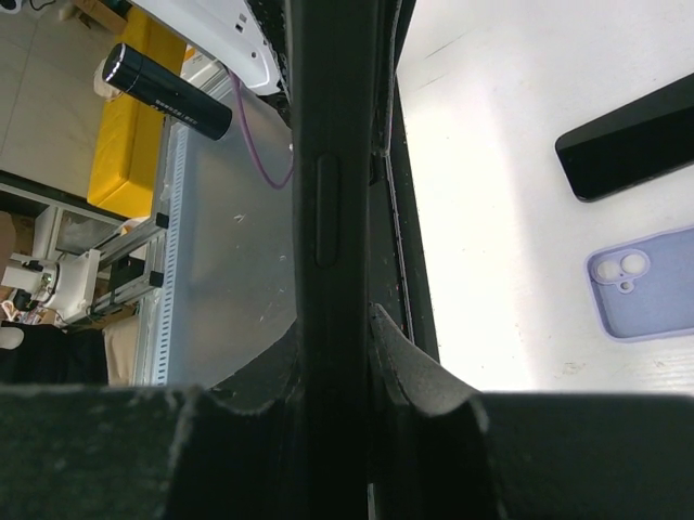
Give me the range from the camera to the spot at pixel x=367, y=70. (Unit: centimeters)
Seen from the camera, the spot at pixel x=367, y=70 lies at a depth of 6.3 cm.
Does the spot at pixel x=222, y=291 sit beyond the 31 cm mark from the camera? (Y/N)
Y
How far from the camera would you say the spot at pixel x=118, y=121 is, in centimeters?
The camera is separated from the spot at pixel x=118, y=121 by 221.8 cm.
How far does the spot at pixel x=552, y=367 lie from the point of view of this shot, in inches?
From where the picture was taken, the spot at pixel x=552, y=367 is about 13.6 in away.
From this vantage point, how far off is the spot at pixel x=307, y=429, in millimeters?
From the lens, the spot at pixel x=307, y=429 is about 75 mm away.
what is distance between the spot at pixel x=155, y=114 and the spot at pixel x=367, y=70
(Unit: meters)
The actual distance between the spot at pixel x=155, y=114 and the spot at pixel x=367, y=70 is close to 2.507 m.
